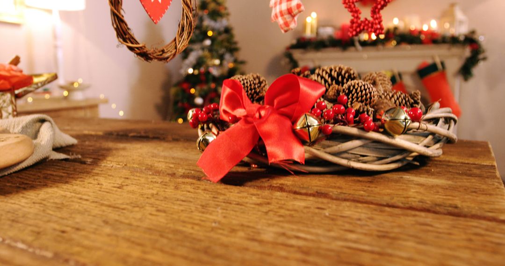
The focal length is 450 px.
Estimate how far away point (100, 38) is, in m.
2.503
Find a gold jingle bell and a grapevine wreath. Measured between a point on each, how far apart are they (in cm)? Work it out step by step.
Gold jingle bell: pixel (307, 128), depth ~ 54.8 cm
Grapevine wreath: pixel (319, 124), depth ~ 55.5 cm
Offset across the image ~ 1.6 cm
Depth offset = 55.5 - 54.8 = 0.7 cm
Distance = sqrt(offset across the image**2 + depth offset**2) = sqrt(1.6**2 + 0.7**2) = 1.7 cm
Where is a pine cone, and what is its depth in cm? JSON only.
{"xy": [334, 75], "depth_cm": 63.4}
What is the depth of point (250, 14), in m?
3.440
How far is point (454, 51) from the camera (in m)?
2.658
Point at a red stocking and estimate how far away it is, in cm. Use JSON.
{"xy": [438, 86], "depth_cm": 264.0}
